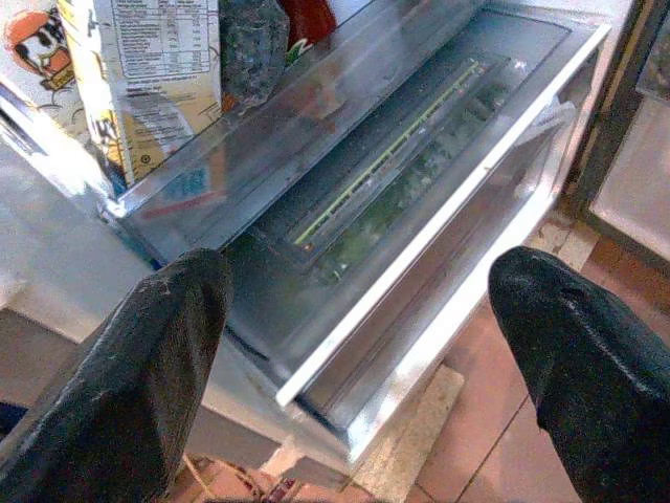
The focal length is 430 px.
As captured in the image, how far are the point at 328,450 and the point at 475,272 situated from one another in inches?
12.63

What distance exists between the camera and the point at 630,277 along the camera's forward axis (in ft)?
2.237

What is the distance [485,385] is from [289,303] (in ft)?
1.459

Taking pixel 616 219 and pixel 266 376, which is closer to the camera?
pixel 266 376

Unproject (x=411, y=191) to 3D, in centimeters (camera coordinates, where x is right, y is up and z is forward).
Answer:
(6.4, 5.2, 38.0)

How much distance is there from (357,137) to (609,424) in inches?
14.56

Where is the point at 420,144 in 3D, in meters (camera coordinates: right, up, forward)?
(0.077, 0.100, 0.406)

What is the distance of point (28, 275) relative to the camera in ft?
0.345

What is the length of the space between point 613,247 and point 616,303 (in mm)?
747

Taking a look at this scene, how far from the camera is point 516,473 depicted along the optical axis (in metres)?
0.586

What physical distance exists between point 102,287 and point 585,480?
5.73 inches

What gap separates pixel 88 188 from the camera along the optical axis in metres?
0.262

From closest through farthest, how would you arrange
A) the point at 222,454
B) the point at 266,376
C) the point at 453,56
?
1. the point at 222,454
2. the point at 266,376
3. the point at 453,56

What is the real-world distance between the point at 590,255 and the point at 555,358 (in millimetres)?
735

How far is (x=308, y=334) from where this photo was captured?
31.6 centimetres

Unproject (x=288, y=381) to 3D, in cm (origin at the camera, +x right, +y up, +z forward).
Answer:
(-3.5, -9.1, 29.7)

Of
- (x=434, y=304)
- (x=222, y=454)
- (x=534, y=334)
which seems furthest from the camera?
(x=434, y=304)

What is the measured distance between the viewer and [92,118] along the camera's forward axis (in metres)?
0.250

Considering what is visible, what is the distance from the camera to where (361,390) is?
0.513 meters

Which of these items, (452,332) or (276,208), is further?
(452,332)

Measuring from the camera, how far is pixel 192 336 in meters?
0.078

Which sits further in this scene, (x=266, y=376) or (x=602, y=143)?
(x=602, y=143)

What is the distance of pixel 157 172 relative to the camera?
0.885ft
